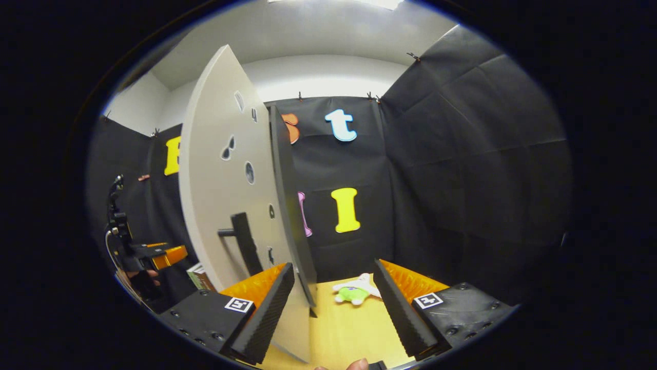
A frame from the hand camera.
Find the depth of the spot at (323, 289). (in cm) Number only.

70.6

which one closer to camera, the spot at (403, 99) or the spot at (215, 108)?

spot at (215, 108)

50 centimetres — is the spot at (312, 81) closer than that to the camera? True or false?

False

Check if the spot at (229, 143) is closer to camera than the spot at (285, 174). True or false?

True

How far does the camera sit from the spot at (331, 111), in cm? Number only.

101.7

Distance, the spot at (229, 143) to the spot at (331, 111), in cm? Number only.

97.7

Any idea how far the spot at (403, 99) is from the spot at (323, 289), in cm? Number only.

126.9

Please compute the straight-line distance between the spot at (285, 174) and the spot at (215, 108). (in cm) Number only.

37.1

